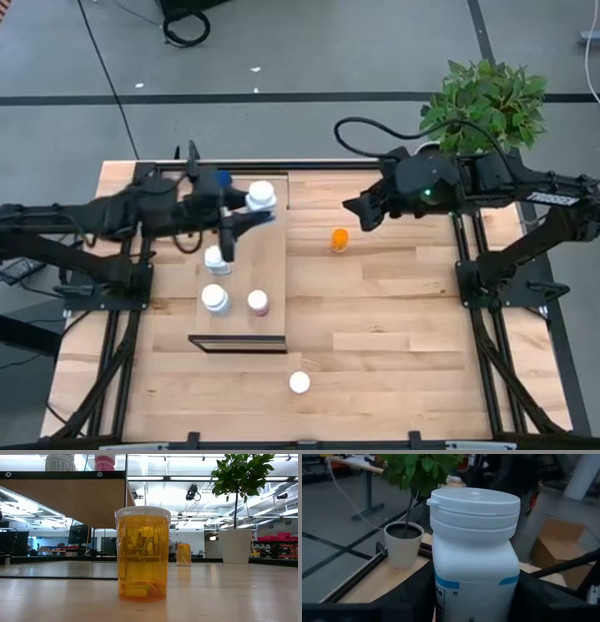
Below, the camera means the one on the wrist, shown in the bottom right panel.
Question: How long is the white pot at (403, 542) in reality? Answer in a sentence.
Answer: I'd put the white pot at (403, 542) at 17.3 cm.

Question: Hey, how wide's the white pot at (403, 542)? Tell me briefly.
Answer: roughly 11.1 cm

Question: I'd like the distance from the camera to the white pot at (403, 542). Tell me briefly.
Answer: Close to 59.2 cm.

